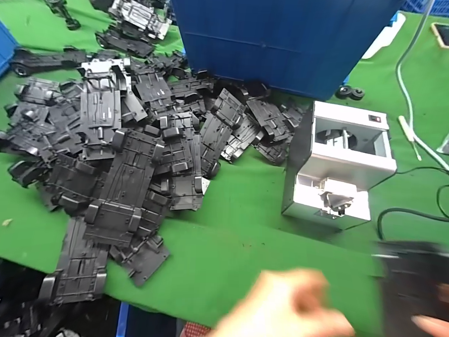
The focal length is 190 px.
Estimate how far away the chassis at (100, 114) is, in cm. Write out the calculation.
Opposite edges: (98, 78), (102, 159)
True size ≈ 14.4 cm
Size in the image = √((102 − 98)² + (159 − 78)²) = 81 px
Distance = focal length × true size / size in the image = 190 × 14.4 / 81 = 33.8 cm
